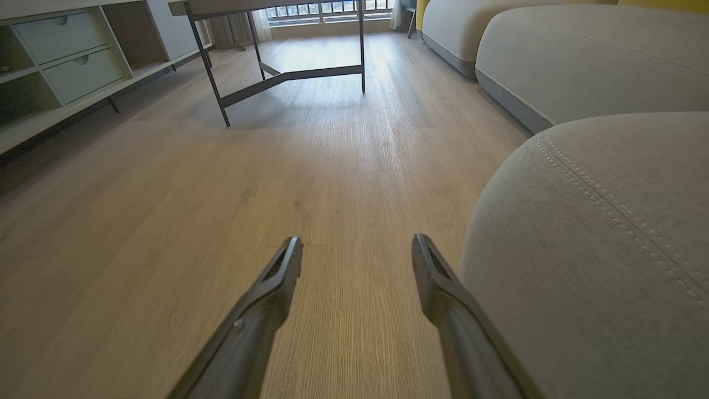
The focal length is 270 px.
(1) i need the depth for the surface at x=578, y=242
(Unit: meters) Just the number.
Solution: 0.182
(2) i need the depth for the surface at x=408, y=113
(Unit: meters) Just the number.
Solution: 1.122
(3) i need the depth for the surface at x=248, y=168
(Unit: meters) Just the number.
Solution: 0.898
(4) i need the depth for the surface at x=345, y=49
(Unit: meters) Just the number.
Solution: 2.135
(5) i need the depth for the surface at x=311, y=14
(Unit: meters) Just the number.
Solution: 2.805
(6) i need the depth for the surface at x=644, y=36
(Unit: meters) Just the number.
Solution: 0.529
